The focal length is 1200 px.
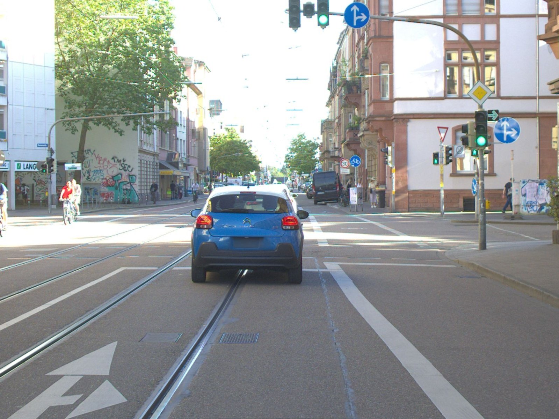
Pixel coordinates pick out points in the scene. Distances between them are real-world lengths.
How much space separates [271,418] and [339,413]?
505 millimetres

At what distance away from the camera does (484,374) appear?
965cm

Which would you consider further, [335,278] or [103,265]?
[103,265]

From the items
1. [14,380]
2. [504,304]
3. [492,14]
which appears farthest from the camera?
[492,14]

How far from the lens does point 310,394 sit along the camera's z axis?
873 cm

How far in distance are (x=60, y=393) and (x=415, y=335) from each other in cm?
448

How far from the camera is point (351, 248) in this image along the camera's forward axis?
1075 inches

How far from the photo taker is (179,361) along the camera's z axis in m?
10.2

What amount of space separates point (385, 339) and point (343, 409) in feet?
11.6

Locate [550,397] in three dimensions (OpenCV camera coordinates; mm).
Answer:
(1953, 1350, 8661)

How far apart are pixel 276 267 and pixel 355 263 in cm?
503

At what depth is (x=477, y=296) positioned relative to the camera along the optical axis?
1660 centimetres

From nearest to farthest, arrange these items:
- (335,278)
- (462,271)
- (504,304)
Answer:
(504,304)
(335,278)
(462,271)

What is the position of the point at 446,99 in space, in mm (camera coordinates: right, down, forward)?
(8300, -5433, 59619)

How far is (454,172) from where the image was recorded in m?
59.6

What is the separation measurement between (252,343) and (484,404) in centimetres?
344

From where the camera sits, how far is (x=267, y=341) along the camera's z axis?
37.8 feet

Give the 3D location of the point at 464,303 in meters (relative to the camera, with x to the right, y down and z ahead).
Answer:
(2.38, 1.21, 15.45)

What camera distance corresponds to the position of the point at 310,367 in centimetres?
994

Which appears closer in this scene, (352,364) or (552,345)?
(352,364)

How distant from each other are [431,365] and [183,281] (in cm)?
870

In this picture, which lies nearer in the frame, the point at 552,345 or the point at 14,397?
the point at 14,397

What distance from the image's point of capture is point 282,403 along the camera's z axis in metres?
8.24
